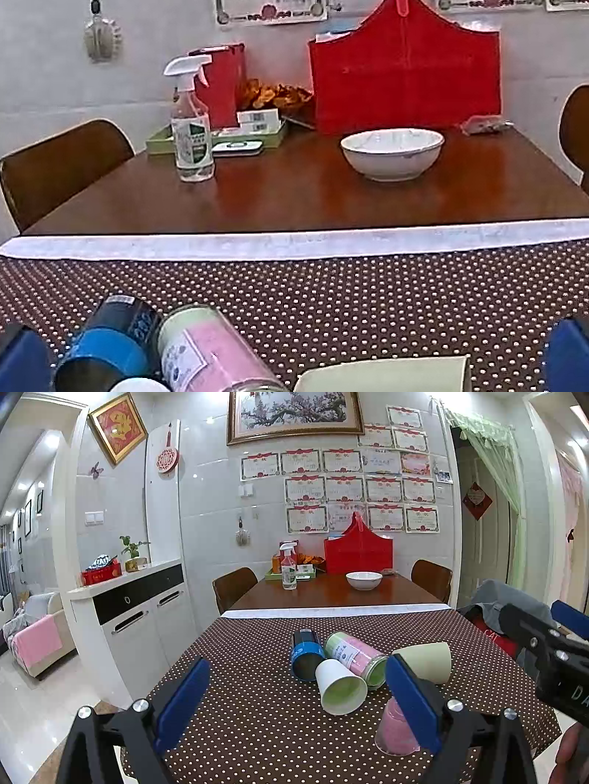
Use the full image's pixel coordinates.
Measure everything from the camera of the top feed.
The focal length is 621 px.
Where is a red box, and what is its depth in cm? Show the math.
Pixel: (404, 81)
Edge pixels: (308, 51), (499, 41)
Size in the image = √((499 - 308)² + (51 - 41)²) = 191 px
True size ≈ 41.9 cm
Depth = focal length · true size / size in the image = 621 · 41.9 / 191 = 136.2 cm
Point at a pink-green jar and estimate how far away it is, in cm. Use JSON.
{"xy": [226, 389], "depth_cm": 36.5}
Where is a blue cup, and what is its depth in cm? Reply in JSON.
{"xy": [104, 351], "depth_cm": 41.3}
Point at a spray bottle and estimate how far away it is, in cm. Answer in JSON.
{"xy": [188, 123], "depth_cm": 106.5}
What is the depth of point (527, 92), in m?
1.484
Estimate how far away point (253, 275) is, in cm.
68.1
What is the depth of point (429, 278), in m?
0.632
